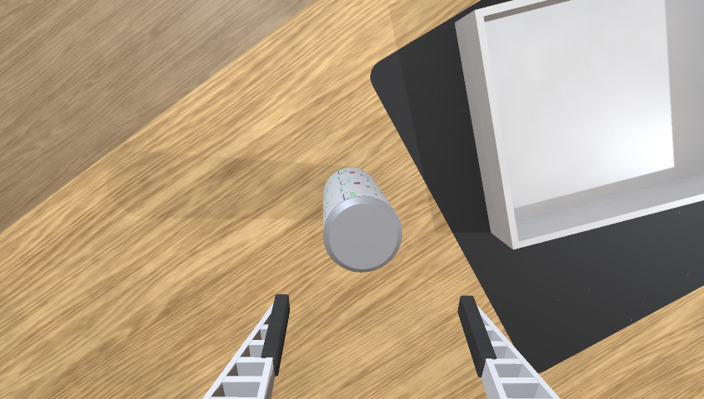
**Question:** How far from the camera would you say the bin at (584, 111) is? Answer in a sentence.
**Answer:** By my estimate, the bin at (584, 111) is 15.3 in from the camera.

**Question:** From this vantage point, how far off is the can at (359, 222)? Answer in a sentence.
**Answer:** The distance from the camera to the can at (359, 222) comes out to 10.4 in.

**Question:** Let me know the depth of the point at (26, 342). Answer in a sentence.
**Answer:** The depth at the point at (26, 342) is 16.0 in.

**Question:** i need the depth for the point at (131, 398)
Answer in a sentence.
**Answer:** The distance between the lens and the point at (131, 398) is 16.9 in.

